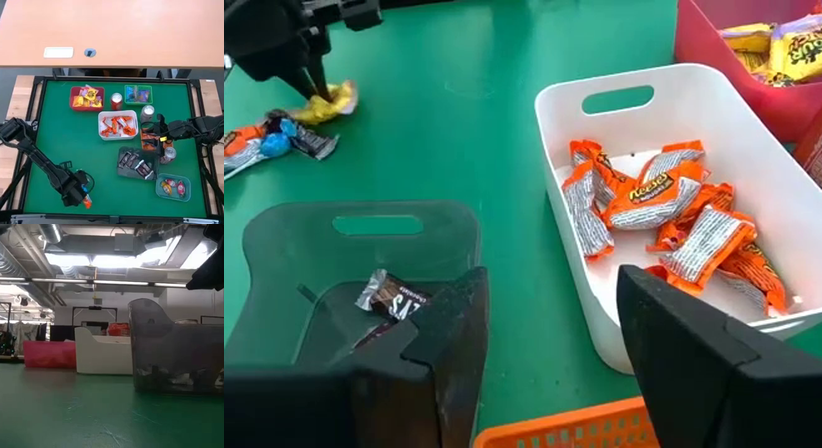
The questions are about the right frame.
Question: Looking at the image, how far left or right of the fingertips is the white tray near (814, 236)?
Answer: right 15.8 cm

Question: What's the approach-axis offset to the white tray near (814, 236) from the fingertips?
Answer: approximately 11.2 cm

